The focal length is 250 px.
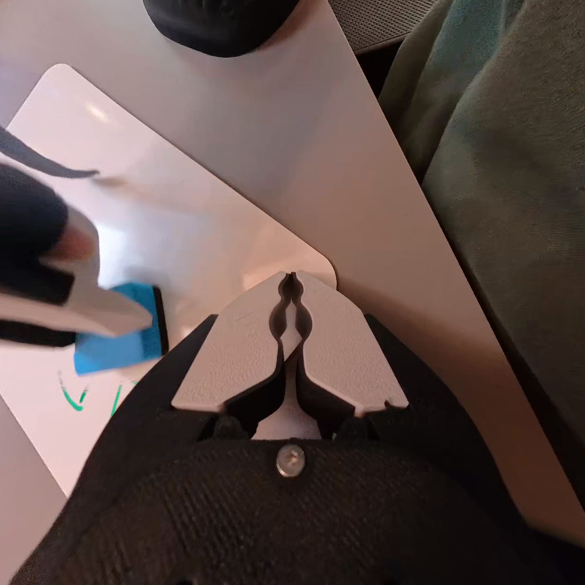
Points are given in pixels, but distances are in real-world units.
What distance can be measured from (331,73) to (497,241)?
145mm

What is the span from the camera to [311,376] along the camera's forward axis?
71mm

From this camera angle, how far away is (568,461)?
11.3cm

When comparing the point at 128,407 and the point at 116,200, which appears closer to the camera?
the point at 128,407

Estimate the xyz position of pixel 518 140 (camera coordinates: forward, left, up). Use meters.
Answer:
(0.102, -0.094, 0.063)

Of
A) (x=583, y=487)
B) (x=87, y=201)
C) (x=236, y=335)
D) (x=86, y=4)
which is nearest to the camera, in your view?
(x=236, y=335)

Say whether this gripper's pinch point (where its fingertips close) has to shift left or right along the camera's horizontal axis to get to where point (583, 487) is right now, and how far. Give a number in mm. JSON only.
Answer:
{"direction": "right", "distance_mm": 131}

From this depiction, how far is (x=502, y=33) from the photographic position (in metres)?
0.110

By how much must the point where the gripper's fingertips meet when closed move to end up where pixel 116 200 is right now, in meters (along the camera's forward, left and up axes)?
(0.041, 0.133, 0.061)

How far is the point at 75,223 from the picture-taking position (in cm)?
11.1

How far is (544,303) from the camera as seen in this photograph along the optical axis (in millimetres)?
103

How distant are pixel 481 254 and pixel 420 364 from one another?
3.28 inches

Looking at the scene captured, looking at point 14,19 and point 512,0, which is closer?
point 512,0

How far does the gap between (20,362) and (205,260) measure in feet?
0.562

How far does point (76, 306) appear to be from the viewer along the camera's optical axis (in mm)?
98

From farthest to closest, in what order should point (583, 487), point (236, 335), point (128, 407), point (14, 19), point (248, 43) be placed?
point (14, 19)
point (248, 43)
point (583, 487)
point (236, 335)
point (128, 407)

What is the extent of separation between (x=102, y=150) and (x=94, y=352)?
0.522ft

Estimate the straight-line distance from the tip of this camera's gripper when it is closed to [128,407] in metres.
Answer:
0.099

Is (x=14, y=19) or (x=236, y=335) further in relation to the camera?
(x=14, y=19)

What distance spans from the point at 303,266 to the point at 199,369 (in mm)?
92

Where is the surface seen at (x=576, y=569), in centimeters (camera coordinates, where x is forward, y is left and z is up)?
(9.9, -11.5, -11.2)

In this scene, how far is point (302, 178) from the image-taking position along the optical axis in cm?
15.6

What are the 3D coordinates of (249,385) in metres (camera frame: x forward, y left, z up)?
(0.068, 0.012, -0.026)

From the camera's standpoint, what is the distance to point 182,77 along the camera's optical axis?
18.5cm

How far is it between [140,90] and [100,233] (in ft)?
0.385

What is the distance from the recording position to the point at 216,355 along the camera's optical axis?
0.257 ft

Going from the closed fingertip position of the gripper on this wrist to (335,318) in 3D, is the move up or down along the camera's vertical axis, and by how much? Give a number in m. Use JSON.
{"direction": "down", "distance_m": 0.019}
